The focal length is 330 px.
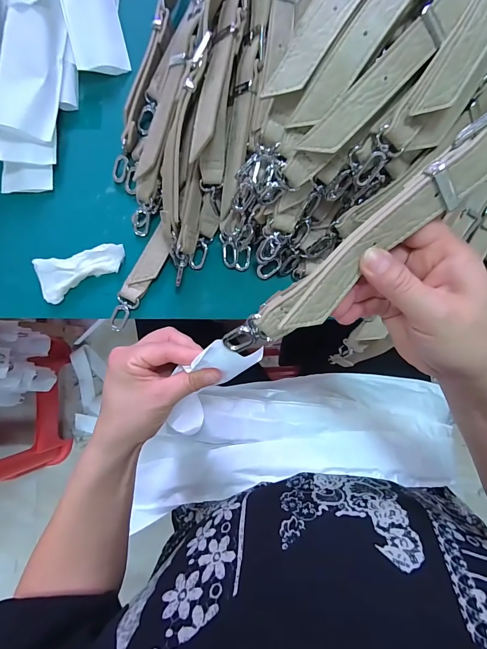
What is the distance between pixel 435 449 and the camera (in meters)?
0.411

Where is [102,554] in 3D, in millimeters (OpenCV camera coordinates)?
(-121, 198, 283)

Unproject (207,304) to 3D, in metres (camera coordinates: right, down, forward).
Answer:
(-0.040, -0.022, 0.368)

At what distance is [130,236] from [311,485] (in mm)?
309

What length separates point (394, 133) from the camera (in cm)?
23.9

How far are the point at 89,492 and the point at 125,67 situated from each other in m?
0.449

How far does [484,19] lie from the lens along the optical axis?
0.218m

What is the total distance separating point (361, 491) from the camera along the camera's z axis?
0.851 ft

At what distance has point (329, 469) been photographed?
36.0cm

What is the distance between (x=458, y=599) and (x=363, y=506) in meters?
0.069

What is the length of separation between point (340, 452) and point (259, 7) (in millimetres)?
444

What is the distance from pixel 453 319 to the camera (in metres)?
0.178

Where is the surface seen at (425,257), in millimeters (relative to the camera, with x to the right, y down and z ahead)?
(107, -40, 195)

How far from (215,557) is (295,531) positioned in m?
0.056

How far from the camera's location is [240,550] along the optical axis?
0.727ft

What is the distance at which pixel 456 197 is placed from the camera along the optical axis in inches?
7.07

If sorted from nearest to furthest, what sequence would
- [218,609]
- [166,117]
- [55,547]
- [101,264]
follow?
[218,609] → [55,547] → [166,117] → [101,264]

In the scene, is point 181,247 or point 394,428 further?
point 394,428

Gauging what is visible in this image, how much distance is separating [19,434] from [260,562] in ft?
4.167

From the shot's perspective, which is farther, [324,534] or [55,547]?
[55,547]

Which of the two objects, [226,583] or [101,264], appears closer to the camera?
[226,583]

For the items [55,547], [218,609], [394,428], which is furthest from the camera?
[394,428]

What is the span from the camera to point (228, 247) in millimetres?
350
